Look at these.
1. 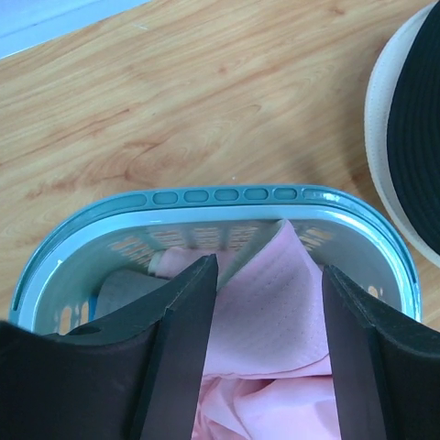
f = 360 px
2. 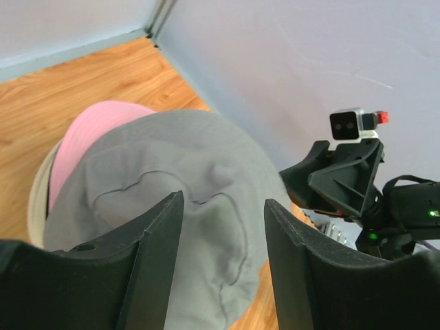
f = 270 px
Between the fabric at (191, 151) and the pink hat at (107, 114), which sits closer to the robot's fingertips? the fabric
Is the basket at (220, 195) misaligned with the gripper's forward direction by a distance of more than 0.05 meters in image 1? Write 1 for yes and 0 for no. 0
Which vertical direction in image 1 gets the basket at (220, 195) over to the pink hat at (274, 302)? down
